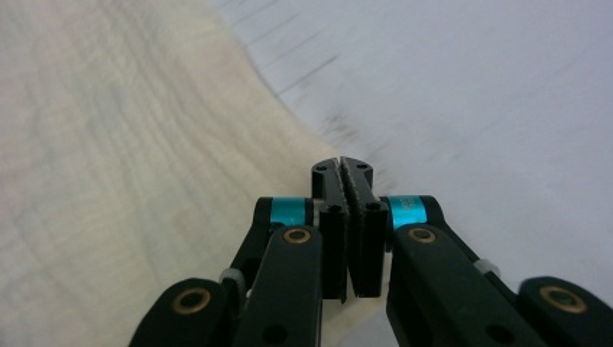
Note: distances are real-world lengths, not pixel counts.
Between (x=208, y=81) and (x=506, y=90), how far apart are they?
142 mm

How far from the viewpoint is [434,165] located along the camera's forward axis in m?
0.13

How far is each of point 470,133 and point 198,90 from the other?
131 millimetres

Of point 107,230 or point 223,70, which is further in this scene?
point 223,70

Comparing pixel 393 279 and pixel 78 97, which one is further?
pixel 78 97

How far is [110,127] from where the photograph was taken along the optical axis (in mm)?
160

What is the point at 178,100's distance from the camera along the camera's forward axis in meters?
0.16

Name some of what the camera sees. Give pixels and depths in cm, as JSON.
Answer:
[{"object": "cloth", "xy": [109, 145], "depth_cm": 15.6}]

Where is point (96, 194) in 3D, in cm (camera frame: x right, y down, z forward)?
(-9.8, 1.0, 14.5)

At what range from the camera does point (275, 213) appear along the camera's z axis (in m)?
0.09

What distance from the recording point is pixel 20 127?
0.552 feet

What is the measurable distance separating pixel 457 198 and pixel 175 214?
0.12 metres

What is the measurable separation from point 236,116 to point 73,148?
8.6 cm

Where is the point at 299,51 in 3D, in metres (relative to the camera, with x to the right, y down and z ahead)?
(-0.003, -0.063, 0.163)

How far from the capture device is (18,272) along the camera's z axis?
134 millimetres

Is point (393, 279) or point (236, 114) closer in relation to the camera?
point (393, 279)

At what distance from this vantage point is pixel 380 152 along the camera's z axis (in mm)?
135

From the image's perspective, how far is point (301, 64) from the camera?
0.16 m
